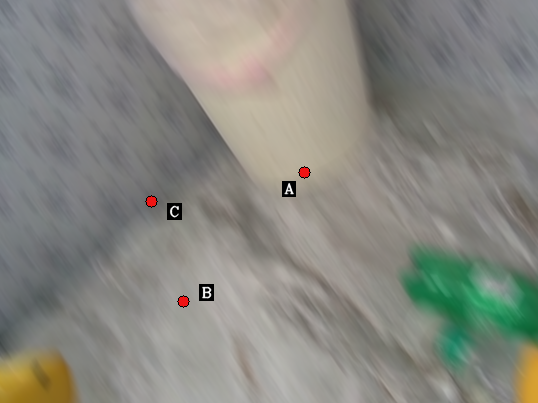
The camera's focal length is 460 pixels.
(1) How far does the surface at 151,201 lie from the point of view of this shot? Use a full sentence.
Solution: The camera depth at the surface at 151,201 is 814 mm.
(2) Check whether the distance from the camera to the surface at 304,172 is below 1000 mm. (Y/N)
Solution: Y
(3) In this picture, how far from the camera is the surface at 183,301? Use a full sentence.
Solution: The surface at 183,301 appears at a camera distance of 586 mm.
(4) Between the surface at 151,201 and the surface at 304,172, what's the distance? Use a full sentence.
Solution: The vector from the surface at 151,201 to the surface at 304,172 has a length of 315 mm.
